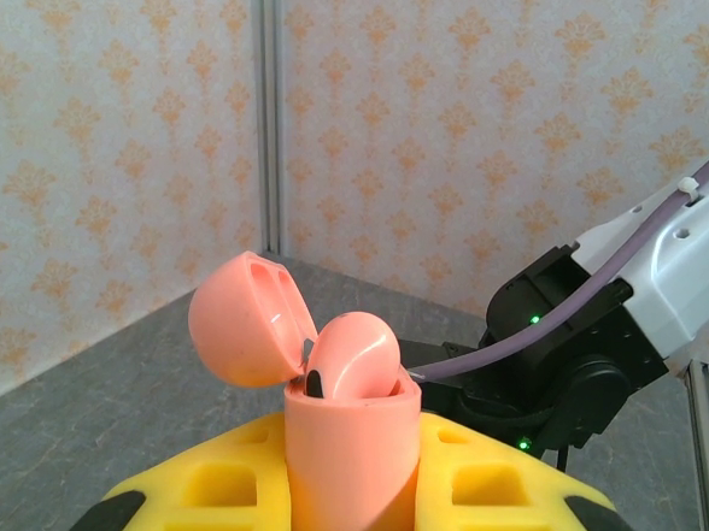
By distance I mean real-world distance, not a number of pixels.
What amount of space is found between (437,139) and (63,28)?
0.508 metres

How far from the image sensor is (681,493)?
1.545 ft

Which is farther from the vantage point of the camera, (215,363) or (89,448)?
(89,448)

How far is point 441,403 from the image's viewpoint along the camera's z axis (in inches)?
10.06

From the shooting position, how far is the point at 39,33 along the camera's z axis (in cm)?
51.0

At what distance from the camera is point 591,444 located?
51.9 centimetres

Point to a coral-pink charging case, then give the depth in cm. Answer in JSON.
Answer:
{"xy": [347, 488], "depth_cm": 6.4}

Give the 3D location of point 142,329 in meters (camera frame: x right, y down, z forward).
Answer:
(-0.302, 0.091, 0.669)

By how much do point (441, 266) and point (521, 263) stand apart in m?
0.132

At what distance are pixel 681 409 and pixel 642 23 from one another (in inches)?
18.41

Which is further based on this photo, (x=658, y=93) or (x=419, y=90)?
(x=419, y=90)

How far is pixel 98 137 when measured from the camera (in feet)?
1.966

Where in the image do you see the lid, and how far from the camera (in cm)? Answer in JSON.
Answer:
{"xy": [244, 319], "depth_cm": 6.5}

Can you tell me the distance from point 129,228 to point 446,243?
1.611ft

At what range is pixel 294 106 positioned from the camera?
0.836 meters

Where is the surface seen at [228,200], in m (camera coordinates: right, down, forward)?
(-0.224, -0.116, 0.841)

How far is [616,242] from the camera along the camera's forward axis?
25.2 cm

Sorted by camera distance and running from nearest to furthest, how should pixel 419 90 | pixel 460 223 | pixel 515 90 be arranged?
pixel 515 90, pixel 419 90, pixel 460 223

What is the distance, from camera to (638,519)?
44.2cm
